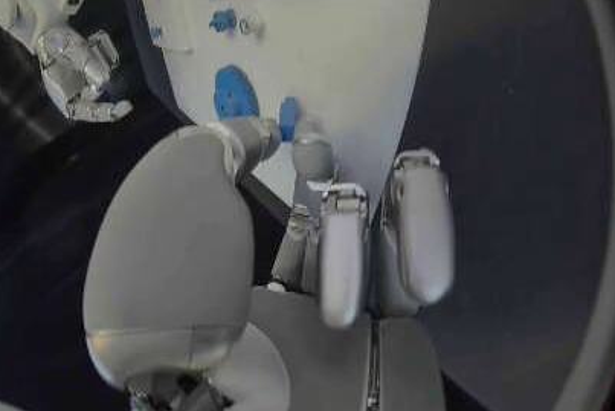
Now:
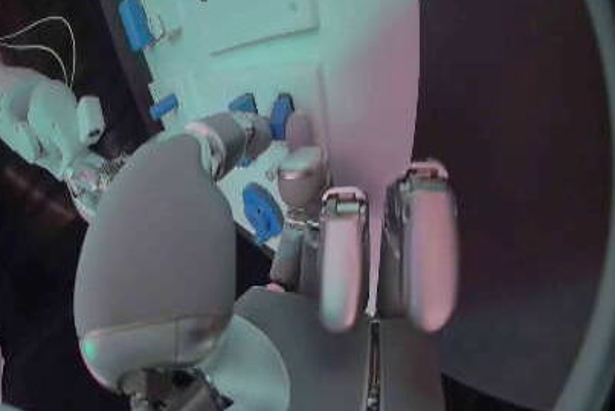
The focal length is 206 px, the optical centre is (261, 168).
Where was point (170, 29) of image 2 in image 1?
out of view
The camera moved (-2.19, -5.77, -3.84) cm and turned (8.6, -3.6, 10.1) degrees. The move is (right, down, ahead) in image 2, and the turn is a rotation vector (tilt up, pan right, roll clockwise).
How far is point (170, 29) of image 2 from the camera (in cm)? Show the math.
Same point in image 1: out of view, so can't triangulate
Depth ~ 18.2 cm
